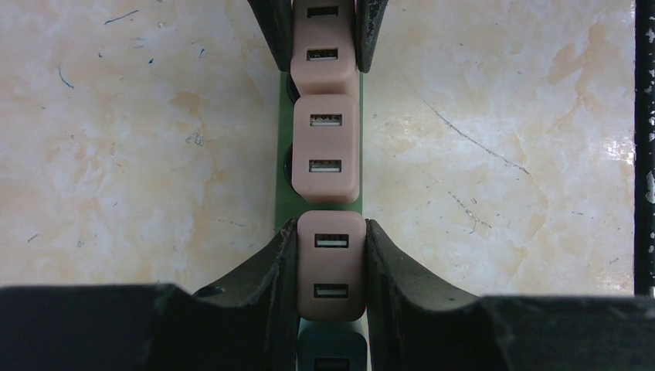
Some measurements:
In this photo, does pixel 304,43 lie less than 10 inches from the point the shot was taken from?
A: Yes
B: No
A: Yes

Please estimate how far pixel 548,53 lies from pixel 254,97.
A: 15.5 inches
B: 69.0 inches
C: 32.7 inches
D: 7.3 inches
D: 7.3 inches

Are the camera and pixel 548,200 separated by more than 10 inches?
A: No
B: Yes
A: No

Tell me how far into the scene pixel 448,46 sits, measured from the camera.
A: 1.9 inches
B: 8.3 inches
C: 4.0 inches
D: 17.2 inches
B: 8.3 inches

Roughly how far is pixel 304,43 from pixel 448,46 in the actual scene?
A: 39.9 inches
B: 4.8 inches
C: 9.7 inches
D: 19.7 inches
B: 4.8 inches

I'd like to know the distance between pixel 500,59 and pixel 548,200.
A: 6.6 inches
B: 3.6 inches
B: 3.6 inches

